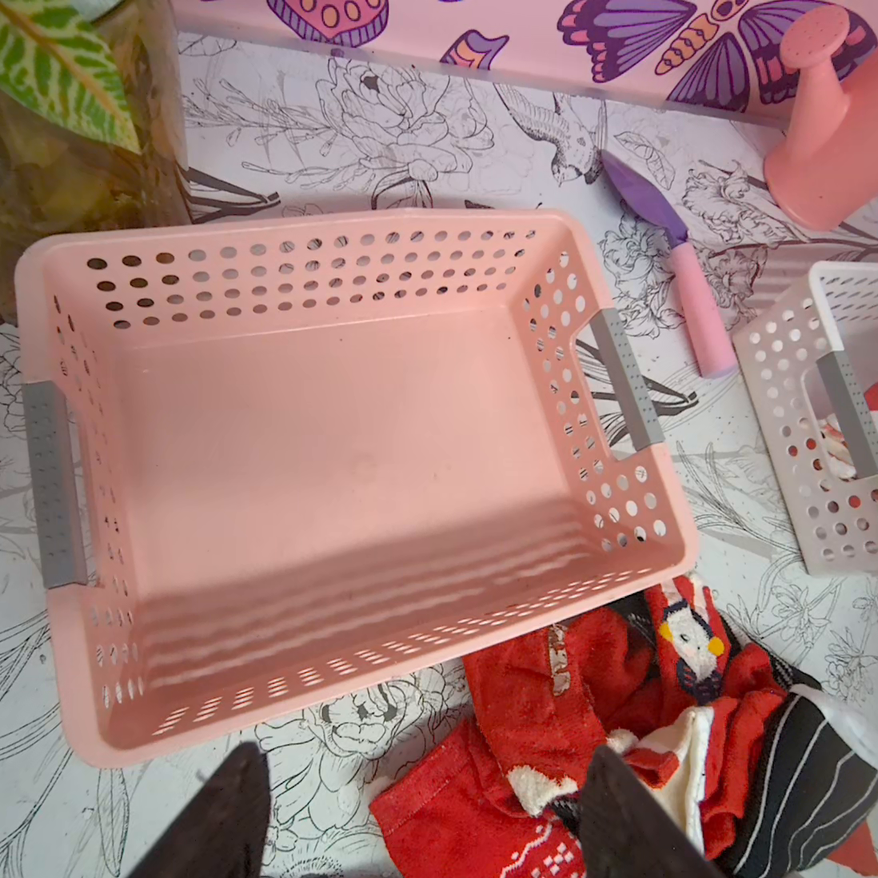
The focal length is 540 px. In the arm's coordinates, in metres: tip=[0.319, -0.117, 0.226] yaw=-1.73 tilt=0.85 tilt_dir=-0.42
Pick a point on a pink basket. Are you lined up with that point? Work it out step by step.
Pink basket: at (361, 497)
Going straight down, the gripper lands at: (317, 709)
Error right in the image ≈ 0.018 m
Error up in the image ≈ 0.110 m
Image right, in the arm's axes = (cos(yaw), sin(yaw)) = (cos(-1.73), sin(-1.73)) = (-0.159, -0.987)
Image up, in the arm's axes = (-sin(yaw), cos(yaw)) = (0.987, -0.159)
Move = error right × image right + error up × image up = 0.018 × (-0.159, -0.987) + 0.110 × (0.987, -0.159) = (0.106, -0.035) m
New position = tip + move = (0.319, -0.117) + (0.106, -0.035) = (0.425, -0.152) m
Distance to move = √(0.106² + (-0.035)²) = 0.112 m
Lined up (within 0.02 m)? 0.112 ≥ 0.02, so no
